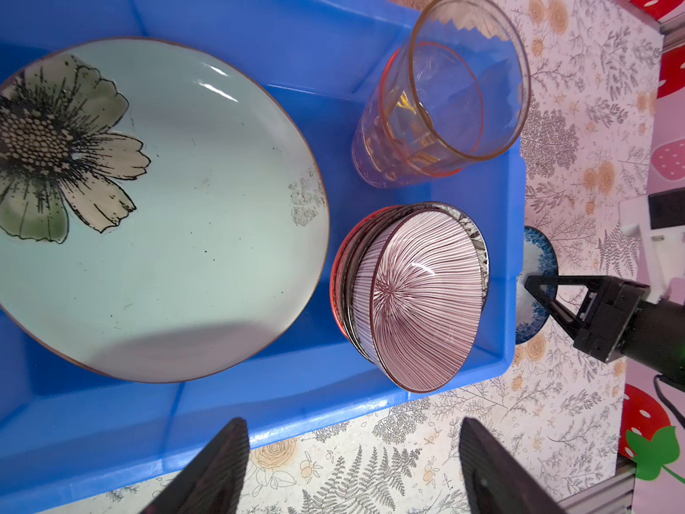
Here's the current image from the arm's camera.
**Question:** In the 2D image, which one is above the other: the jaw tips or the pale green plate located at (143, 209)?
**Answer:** the pale green plate located at (143, 209)

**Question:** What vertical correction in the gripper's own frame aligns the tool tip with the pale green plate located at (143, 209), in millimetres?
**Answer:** 36 up

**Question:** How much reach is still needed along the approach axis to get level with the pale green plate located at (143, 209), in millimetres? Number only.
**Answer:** 126

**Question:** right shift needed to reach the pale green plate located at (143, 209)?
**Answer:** no

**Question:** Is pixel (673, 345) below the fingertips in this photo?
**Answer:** no

